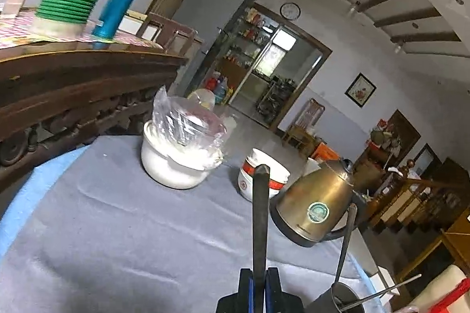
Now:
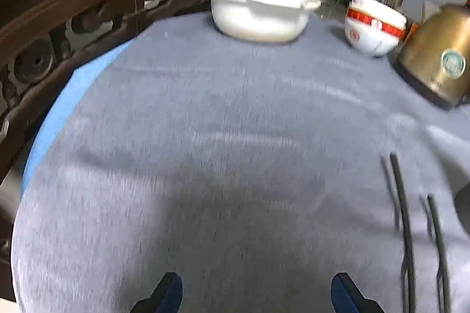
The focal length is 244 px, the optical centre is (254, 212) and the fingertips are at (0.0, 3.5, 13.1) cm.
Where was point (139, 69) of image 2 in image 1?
[84, 192]
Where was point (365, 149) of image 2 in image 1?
[225, 287]
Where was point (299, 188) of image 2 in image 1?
[175, 312]
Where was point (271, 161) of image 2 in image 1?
[160, 292]
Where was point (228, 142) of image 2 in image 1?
[135, 274]
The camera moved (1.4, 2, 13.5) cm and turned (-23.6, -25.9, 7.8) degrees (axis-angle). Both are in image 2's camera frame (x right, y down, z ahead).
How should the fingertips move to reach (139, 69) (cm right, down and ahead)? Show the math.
Same point in image 1: (84, 192)
Lens distortion: too large to triangulate
Depth by eye ≈ 23.2 cm
Right of the camera ≈ -13.8 cm
Down from the camera ≈ -17.2 cm
Offset = (right, down, depth) - fingertips = (-13.8, -17.2, 23.2) - (0.0, 3.5, 13.1) = (-13.8, -20.7, 10.1) cm
Between the fingers? no
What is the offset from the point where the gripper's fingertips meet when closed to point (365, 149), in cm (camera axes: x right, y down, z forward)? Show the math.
Same point in image 1: (225, 287)
Lens distortion: too large to triangulate
Depth by eye ≈ 21.8 cm
Right of the camera ≈ 11.1 cm
Down from the camera ≈ -6.3 cm
Offset = (right, down, depth) - fingertips = (11.1, -6.3, 21.8) - (0.0, 3.5, 13.1) = (11.1, -9.8, 8.7) cm
Between the fingers? no
